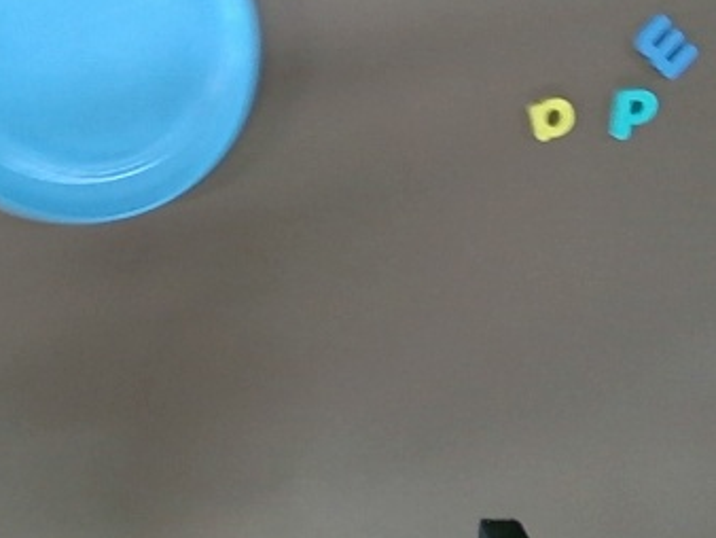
Which object lies further away from the lens, the point at (653, 37) or the point at (714, 437)?
Answer:
Out of the point at (653, 37) and the point at (714, 437), the one further from the camera is the point at (714, 437).
Depth reading at the point at (426, 308)?
Answer:
The depth of the point at (426, 308) is 0.555m.
Can you tell me whether the point at (564, 136) or the point at (640, 443) is closer to the camera?
Answer:
Comparing how far the point at (564, 136) and the point at (640, 443) are from the camera, the nearer is the point at (564, 136).
